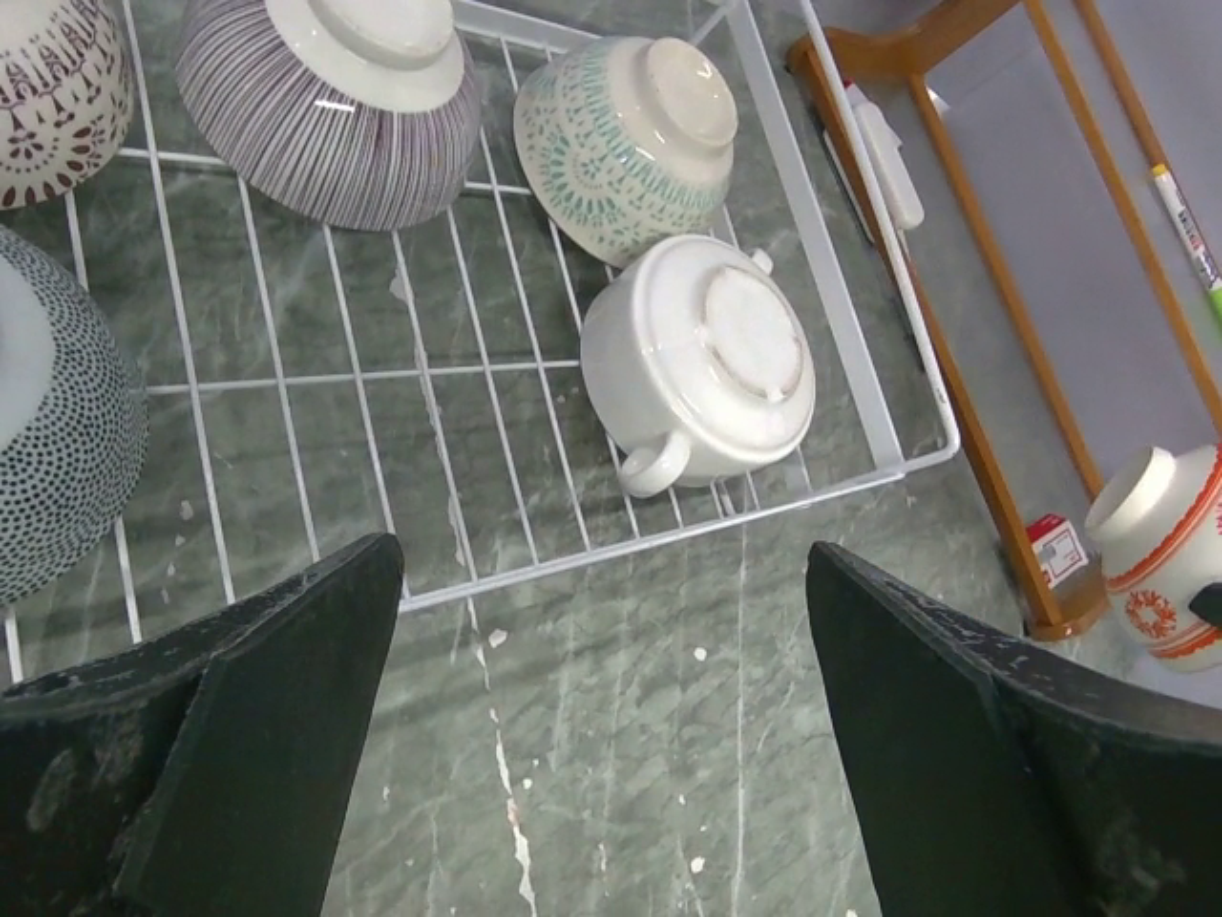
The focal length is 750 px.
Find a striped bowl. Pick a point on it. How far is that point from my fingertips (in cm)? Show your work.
Where the fingertips would meet: pixel (615, 558), depth ≈ 14.9 cm
Striped bowl: pixel (335, 96), depth ≈ 24.5 cm
Forward = object depth − fingertip depth = 24.5 − 14.9 = 9.6 cm
Right of the fingertips ≈ -9.2 cm
Down from the fingertips ≈ -14.0 cm
Straight-line distance = √(forward² + right² + down²) = √(9.6² + (-9.2)² + (-14.0)²) = 19.3 cm
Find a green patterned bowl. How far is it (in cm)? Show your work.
Location: (621, 144)
Edges: (529, 186), (733, 99)
Apparent span = √((733 − 529)² + (186 − 99)²) = 222 px
Actual span ≈ 10.1 cm
Depth = focal length × actual span / apparent span = 750 × 10.1 / 222 = 34.1 cm
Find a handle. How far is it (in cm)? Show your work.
Location: (655, 467)
Edges: (621, 483), (689, 449)
Apparent span = √((689 − 621)² + (483 − 449)²) = 76 px
Actual span ≈ 3.1 cm
Depth = focal length × actual span / apparent span = 750 × 3.1 / 76 = 30.6 cm
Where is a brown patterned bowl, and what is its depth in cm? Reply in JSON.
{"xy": [48, 96], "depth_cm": 20.5}
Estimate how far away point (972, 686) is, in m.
0.08
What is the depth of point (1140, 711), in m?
0.07
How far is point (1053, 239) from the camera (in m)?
0.68
